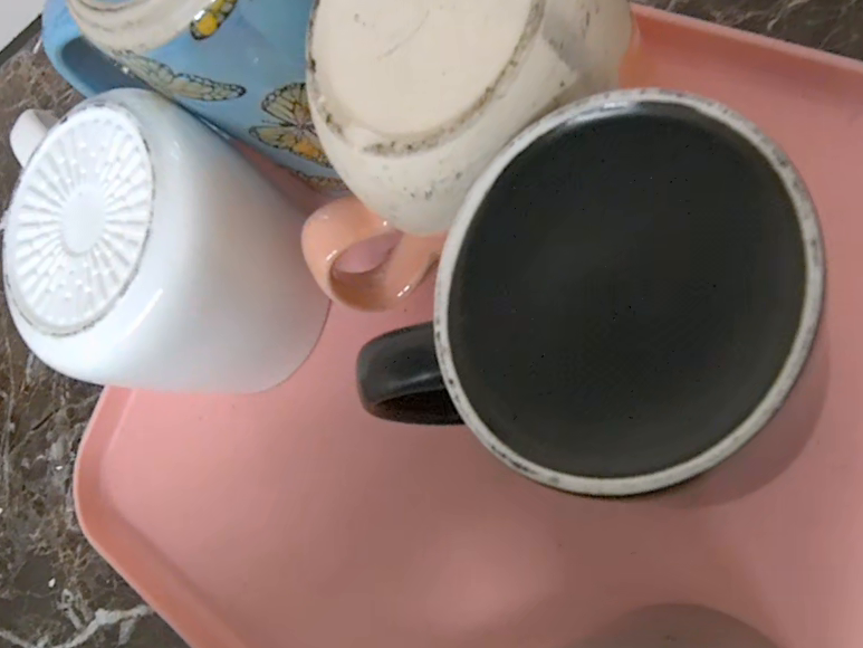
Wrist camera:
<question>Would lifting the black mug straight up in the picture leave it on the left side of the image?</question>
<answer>No.</answer>
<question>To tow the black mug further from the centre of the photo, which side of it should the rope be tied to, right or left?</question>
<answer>Right.</answer>
